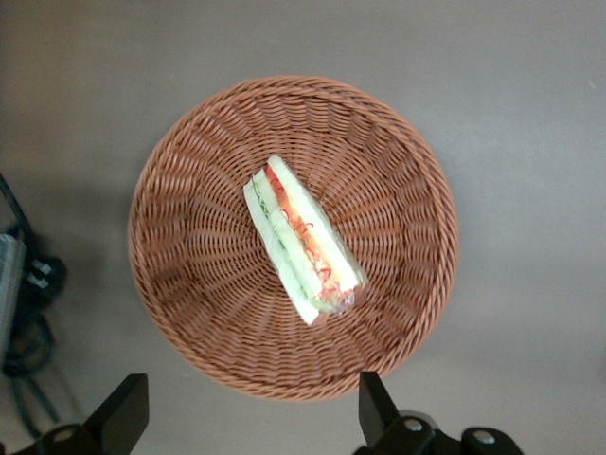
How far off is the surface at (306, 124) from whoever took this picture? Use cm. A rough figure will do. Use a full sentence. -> The distance between the lens and the surface at (306, 124) is 34cm.
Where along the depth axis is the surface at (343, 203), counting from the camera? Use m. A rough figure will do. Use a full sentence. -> The distance between the lens and the surface at (343, 203) is 0.35m.
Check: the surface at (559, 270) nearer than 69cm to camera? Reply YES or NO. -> YES
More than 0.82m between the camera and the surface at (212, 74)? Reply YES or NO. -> NO
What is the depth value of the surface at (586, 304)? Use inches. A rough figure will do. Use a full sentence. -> The surface at (586, 304) has a depth from the camera of 15in.
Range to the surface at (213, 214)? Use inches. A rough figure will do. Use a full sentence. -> In this image, the depth of the surface at (213, 214) is roughly 14in.
